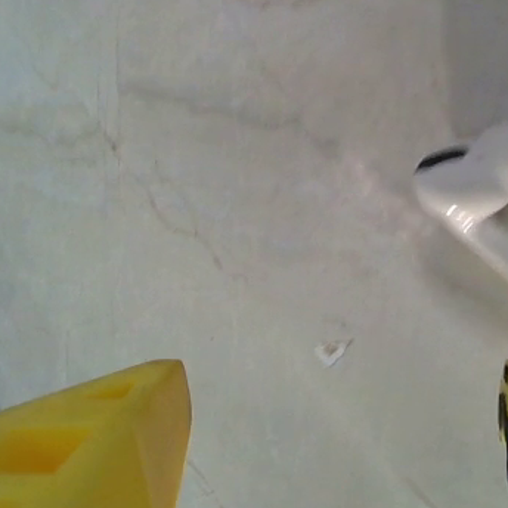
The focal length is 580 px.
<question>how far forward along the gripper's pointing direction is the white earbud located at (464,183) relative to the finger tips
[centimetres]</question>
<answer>2.9 cm along the approach axis.</answer>
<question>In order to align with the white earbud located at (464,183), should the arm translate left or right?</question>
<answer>For the white earbud located at (464,183), it's right.</answer>
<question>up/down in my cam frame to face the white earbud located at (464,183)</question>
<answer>Go up.</answer>
